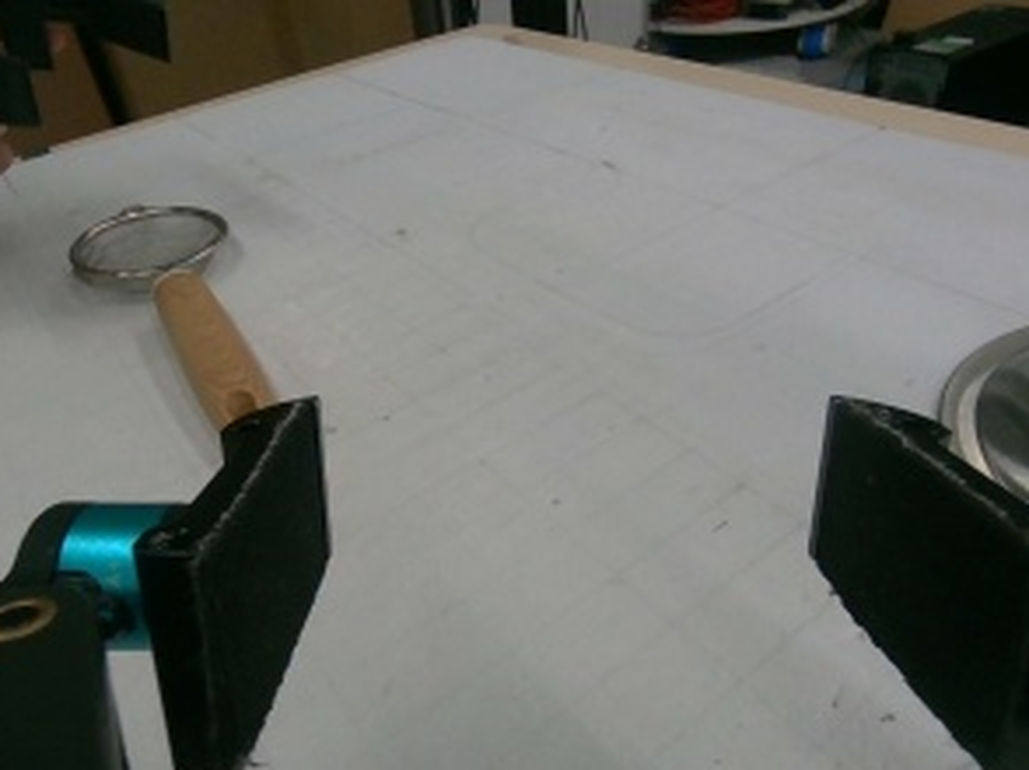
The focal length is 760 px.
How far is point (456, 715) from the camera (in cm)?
16.6
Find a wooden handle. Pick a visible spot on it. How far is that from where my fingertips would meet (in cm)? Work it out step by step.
Where the fingertips would meet: pixel (552, 463), depth ≈ 11.2 cm
Wooden handle: pixel (222, 369), depth ≈ 25.4 cm
Ahead = object depth - fingertip depth = 25.4 - 11.2 = 14.2 cm
Right of the fingertips ≈ -9.9 cm
Down from the fingertips ≈ -2.3 cm
Distance = sqrt(ahead^2 + right^2 + down^2) = sqrt(14.2^2 + (-9.9)^2 + (-2.3)^2) = 17.5 cm
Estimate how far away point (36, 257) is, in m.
0.390
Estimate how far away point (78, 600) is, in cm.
6.6
